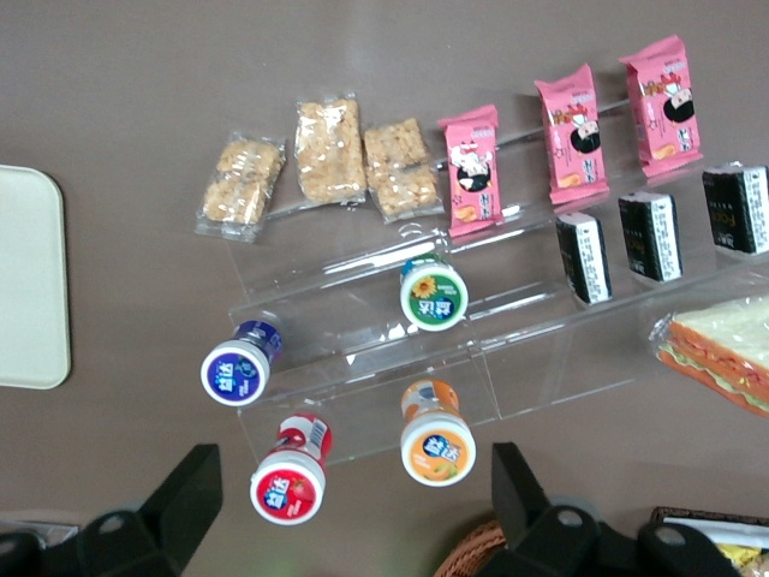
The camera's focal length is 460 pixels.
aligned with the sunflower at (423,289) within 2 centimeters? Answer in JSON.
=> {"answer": false}
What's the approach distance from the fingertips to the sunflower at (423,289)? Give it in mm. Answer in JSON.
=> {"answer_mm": 230}
